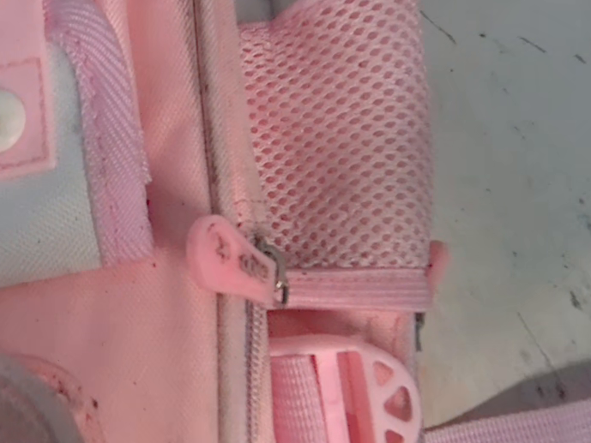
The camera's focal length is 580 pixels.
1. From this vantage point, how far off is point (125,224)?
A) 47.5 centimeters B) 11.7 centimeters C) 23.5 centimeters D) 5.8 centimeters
B) 11.7 centimeters
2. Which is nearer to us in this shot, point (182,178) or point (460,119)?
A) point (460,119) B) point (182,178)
B) point (182,178)
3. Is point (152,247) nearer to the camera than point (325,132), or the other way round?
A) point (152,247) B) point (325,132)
A) point (152,247)
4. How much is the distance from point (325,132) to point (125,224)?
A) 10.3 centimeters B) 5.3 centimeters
B) 5.3 centimeters
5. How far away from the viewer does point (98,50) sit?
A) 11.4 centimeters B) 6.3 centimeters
A) 11.4 centimeters
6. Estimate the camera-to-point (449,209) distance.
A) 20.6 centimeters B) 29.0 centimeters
A) 20.6 centimeters
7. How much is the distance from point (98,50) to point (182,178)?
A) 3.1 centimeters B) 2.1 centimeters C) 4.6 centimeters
A) 3.1 centimeters
